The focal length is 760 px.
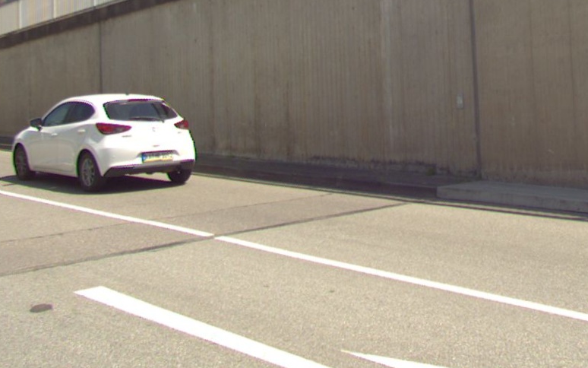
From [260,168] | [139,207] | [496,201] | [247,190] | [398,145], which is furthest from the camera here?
[260,168]

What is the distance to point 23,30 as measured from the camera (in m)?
24.1

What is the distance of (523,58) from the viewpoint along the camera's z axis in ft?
34.0

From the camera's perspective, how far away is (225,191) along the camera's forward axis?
13506 millimetres

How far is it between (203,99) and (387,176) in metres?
5.61

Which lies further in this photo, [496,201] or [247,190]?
[247,190]

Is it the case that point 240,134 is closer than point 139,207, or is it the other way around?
point 139,207

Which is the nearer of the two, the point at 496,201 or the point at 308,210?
the point at 496,201

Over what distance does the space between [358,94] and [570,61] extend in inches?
163

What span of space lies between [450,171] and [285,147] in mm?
4027

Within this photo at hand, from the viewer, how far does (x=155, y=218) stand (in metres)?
10.4

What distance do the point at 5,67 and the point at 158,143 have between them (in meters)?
15.5

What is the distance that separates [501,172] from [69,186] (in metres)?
6.74

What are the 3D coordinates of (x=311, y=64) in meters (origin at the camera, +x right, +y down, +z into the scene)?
(0.33, -2.13, 13.92)

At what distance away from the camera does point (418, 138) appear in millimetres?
11968

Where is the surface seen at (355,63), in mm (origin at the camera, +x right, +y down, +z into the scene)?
(1072, -2014, 13015)

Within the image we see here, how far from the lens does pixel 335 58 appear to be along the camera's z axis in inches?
529

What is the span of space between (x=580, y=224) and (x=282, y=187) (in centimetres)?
550

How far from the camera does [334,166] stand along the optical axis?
1358cm

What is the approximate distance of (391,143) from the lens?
1246cm

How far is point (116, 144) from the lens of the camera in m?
11.5

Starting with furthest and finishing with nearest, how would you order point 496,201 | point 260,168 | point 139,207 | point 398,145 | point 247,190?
1. point 260,168
2. point 247,190
3. point 398,145
4. point 139,207
5. point 496,201

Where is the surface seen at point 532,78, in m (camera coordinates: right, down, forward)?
(3.36, -1.42, 10.30)
